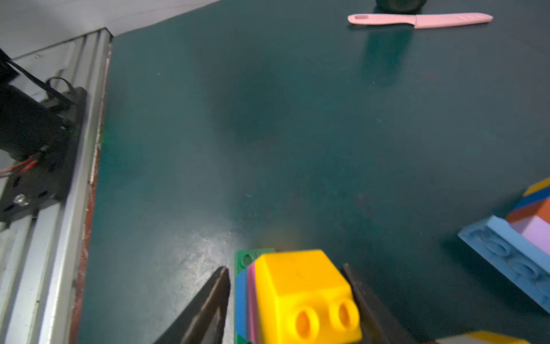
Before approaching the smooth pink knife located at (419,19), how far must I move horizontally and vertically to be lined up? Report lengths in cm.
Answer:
right by 22.2 cm, then up by 15.1 cm
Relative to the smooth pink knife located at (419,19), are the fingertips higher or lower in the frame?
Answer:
lower
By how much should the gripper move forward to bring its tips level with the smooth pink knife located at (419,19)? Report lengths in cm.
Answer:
31.3 cm
